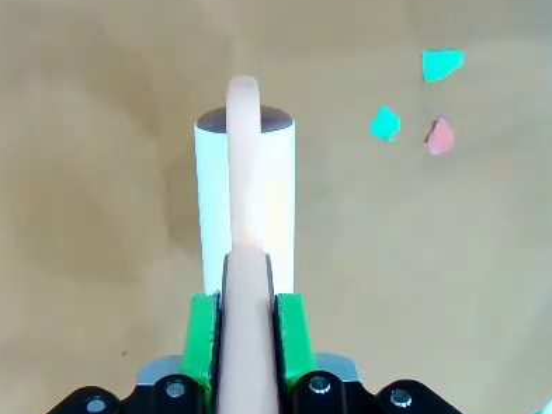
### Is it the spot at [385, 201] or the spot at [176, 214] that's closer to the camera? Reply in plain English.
The spot at [176, 214].

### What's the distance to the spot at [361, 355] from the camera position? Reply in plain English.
About 38.4 cm.

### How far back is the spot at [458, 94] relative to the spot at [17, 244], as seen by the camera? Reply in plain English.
Something like 11.7 cm.

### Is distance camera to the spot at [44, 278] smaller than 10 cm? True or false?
false

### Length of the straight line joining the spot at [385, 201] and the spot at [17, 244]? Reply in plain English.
Around 23.5 cm.

